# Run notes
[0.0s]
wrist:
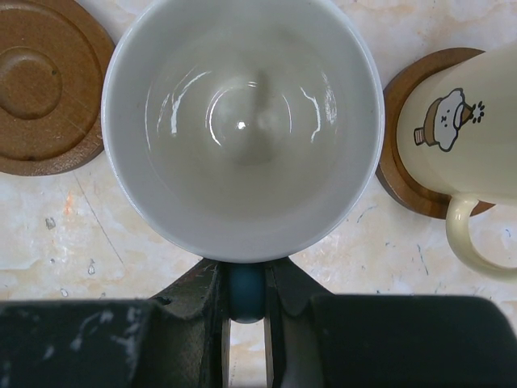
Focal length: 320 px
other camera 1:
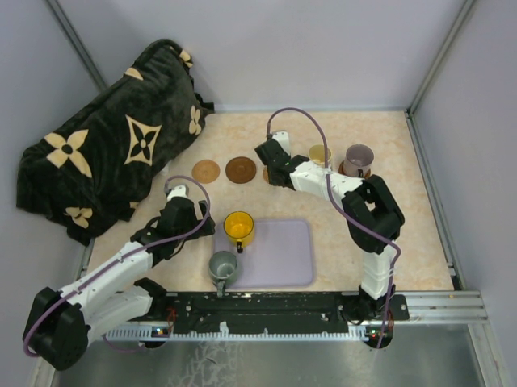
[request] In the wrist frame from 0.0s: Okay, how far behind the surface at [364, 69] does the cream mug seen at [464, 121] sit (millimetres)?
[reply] Approx. 44 millimetres.
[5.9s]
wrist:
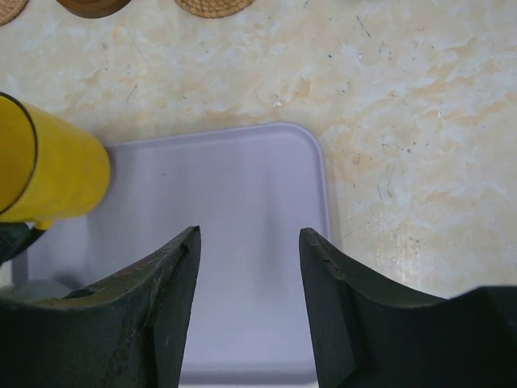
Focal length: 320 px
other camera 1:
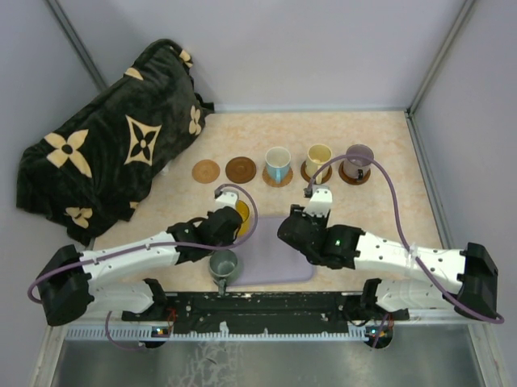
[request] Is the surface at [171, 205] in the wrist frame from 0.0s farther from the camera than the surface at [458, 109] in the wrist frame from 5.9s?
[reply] No.
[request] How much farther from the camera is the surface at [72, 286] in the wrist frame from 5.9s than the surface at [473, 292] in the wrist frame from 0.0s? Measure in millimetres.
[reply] 74 millimetres.
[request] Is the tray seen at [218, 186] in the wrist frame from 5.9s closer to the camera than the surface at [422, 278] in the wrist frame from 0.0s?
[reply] No.
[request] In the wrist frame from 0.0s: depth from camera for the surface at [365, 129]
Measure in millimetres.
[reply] Approx. 101 millimetres.
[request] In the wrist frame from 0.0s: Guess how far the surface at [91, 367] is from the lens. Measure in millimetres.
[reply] Approx. 30 millimetres.
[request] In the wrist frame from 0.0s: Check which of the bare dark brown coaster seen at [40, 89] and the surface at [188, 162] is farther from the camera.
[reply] The bare dark brown coaster seen at [40, 89].
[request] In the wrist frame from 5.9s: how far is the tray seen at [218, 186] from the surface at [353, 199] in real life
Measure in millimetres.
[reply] Approx. 120 millimetres.
